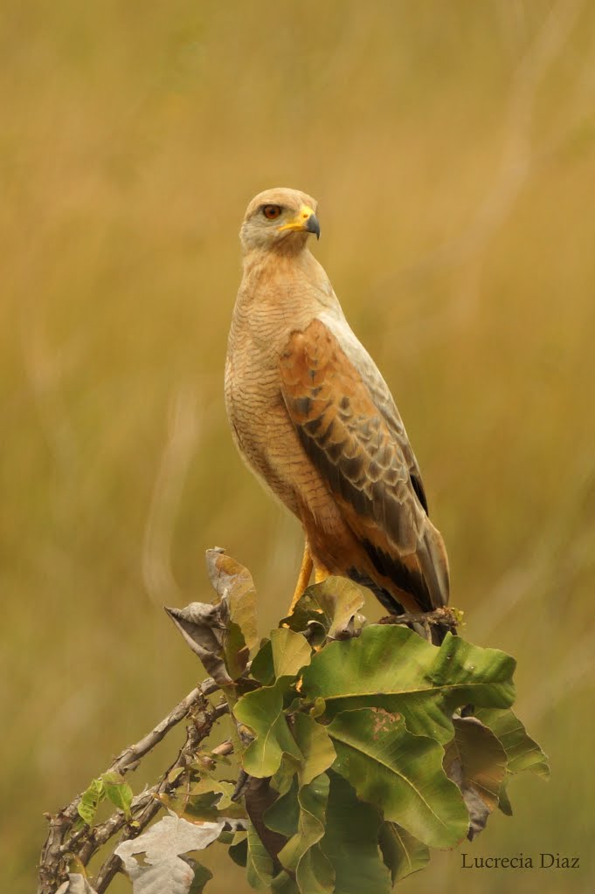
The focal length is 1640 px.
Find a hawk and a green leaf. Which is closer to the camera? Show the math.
Hawk: at (325, 420), depth: about 177.0 cm
Green leaf: at (409, 677), depth: about 136.8 cm
Comparison: 136.8 < 177.0
Closer to the camera: green leaf
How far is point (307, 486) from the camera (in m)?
1.803
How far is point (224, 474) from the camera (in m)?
2.465
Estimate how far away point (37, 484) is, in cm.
243.5
